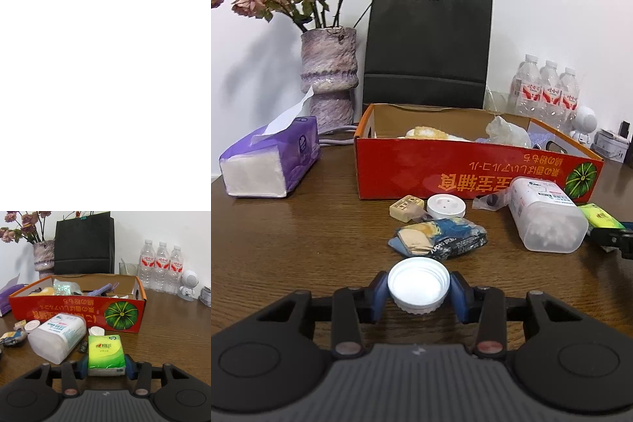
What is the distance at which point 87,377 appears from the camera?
141 mm

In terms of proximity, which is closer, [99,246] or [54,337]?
[54,337]

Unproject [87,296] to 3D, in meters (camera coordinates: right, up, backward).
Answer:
(-0.030, 0.035, -0.206)

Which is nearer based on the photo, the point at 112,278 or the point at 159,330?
the point at 159,330

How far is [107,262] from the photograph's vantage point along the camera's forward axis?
42.8cm

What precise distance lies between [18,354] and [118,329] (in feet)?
0.660

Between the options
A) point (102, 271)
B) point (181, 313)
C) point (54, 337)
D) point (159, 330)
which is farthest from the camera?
point (102, 271)

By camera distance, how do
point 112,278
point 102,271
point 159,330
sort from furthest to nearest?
point 102,271 → point 112,278 → point 159,330

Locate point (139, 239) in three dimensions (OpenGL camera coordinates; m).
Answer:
(0.152, 0.353, -0.452)

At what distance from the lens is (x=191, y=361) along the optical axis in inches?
6.40

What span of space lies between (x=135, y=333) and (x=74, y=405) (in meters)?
0.203

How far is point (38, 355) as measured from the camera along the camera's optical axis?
17.6cm

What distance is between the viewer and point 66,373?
73mm

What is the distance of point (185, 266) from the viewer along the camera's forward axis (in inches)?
17.49

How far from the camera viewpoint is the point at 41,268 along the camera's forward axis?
0.494 meters

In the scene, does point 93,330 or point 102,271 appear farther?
point 102,271

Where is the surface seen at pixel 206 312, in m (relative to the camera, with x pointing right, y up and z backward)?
(0.398, 0.028, -0.351)

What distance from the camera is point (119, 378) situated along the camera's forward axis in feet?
0.463

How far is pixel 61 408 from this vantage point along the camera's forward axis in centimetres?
3.9

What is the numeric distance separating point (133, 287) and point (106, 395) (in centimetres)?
40.0

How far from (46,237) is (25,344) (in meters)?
0.650

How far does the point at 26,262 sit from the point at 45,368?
0.863 m

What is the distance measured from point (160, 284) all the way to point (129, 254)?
0.658ft
